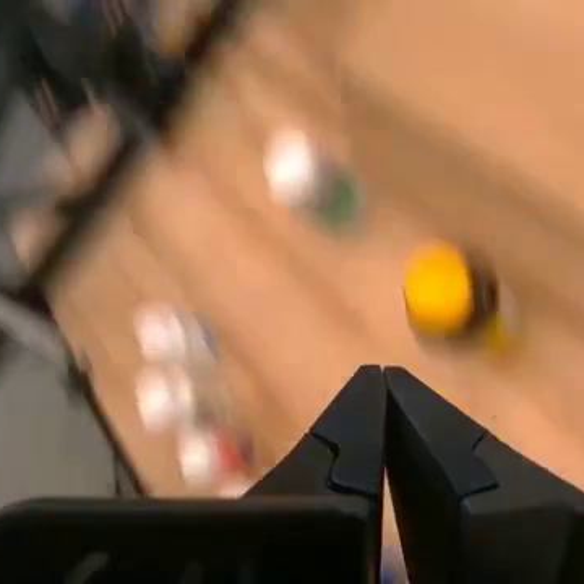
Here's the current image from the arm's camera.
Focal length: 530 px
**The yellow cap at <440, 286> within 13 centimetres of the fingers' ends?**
No

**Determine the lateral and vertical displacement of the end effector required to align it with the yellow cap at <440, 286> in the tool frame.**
Right 5.9 centimetres; down 6.5 centimetres

